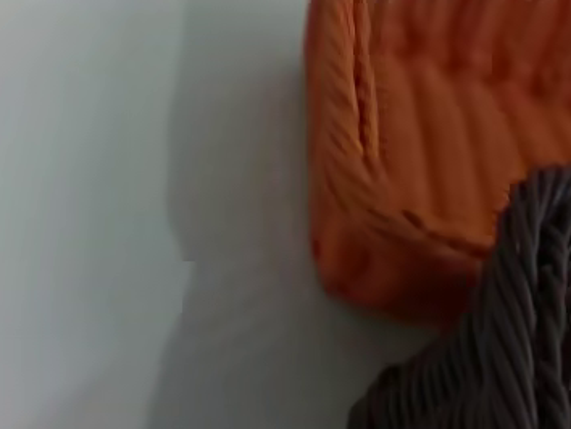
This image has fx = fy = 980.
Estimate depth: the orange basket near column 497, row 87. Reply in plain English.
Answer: It's about 47 cm away.
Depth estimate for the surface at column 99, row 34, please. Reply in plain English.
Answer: Roughly 39 cm from the viewpoint.
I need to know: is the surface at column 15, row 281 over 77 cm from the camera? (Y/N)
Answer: N
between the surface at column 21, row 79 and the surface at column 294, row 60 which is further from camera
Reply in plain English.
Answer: I think the surface at column 294, row 60.
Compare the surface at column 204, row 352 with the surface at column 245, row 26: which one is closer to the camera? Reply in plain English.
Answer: Should be the surface at column 204, row 352.
